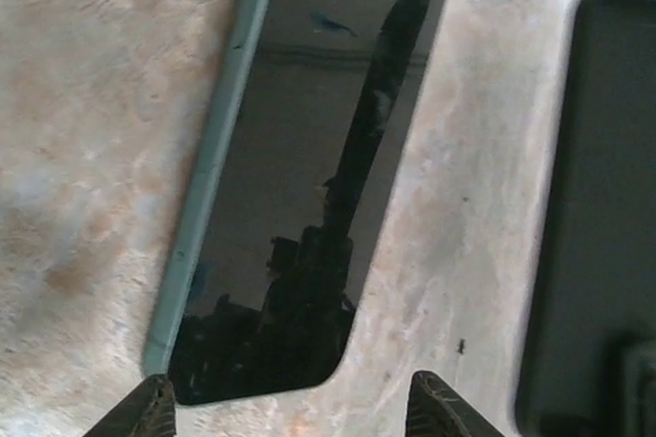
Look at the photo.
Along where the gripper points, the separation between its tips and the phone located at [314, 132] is 6 centimetres.
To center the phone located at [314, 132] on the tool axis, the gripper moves 1 centimetre to the right and 3 centimetres up.
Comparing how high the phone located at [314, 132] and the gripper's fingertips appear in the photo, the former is higher.
